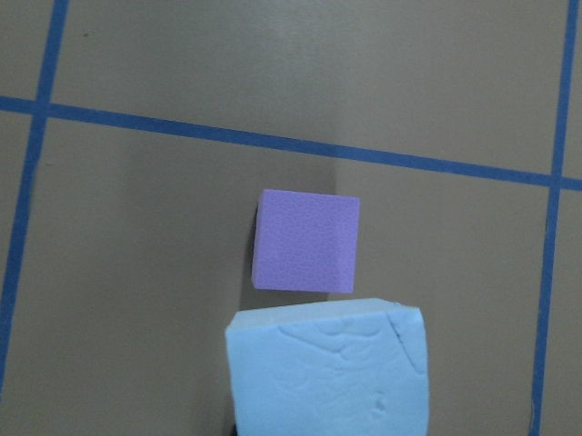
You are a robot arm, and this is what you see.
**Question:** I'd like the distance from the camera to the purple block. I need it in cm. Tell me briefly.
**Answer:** I'd say 26 centimetres.

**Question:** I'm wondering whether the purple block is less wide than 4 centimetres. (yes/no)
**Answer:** no

